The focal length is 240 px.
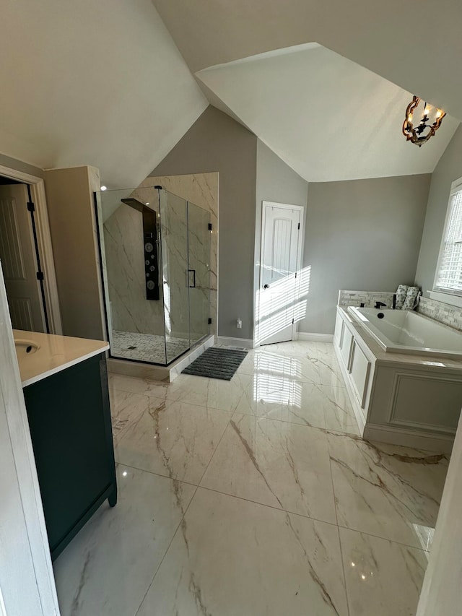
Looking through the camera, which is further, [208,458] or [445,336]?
[445,336]

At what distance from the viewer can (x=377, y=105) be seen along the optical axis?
257 centimetres

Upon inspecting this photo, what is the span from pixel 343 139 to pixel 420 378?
2872 mm

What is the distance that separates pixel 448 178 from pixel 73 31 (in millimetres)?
3757

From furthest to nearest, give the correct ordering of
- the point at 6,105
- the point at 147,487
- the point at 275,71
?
1. the point at 275,71
2. the point at 6,105
3. the point at 147,487

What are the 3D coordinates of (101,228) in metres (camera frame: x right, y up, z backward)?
(-1.46, 0.89, -2.72)

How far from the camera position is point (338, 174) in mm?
3430

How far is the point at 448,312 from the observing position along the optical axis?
2475 millimetres

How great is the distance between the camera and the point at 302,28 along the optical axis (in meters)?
1.60

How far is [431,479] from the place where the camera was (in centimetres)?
147

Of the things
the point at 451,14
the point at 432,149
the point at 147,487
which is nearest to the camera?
the point at 451,14

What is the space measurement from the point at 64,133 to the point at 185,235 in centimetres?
154

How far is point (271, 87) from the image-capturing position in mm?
2494

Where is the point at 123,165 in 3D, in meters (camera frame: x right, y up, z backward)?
(-1.38, 1.83, -3.09)

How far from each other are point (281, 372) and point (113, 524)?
2055 millimetres

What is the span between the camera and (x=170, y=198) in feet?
10.1

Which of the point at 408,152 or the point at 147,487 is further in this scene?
the point at 408,152

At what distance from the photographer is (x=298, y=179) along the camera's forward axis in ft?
11.7

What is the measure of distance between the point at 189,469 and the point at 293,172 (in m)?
3.75

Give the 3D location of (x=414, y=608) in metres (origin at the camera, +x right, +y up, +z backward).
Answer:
(0.70, -1.14, -0.92)

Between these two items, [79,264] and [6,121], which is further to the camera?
[79,264]

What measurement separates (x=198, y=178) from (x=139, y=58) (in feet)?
4.46

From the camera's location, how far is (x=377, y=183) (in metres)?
3.37
